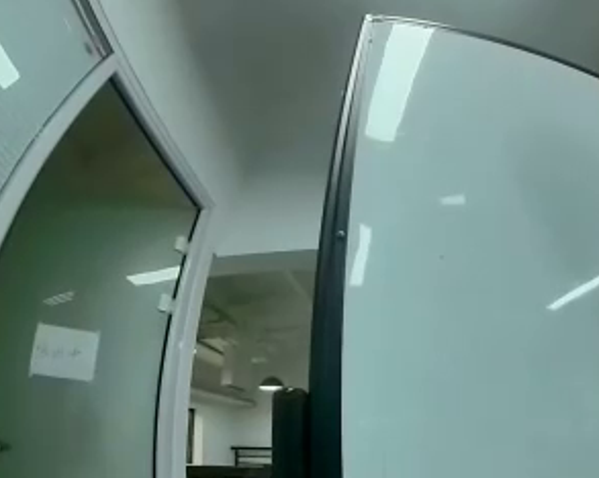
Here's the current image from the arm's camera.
In this image, the depth of the point at (538, 174) is roughly 25.5 centimeters.
Measured from the camera, the point at (258, 117) is 220.6 centimeters away.
The point at (536, 342) is at a depth of 16.3 centimeters.
The point at (270, 287) sits 367.0 centimeters from the camera.
Checking the point at (540, 141) against the point at (182, 452), the farther from the camera turns out to be the point at (182, 452).
The point at (585, 203) has a depth from the camera of 23.0 centimeters.
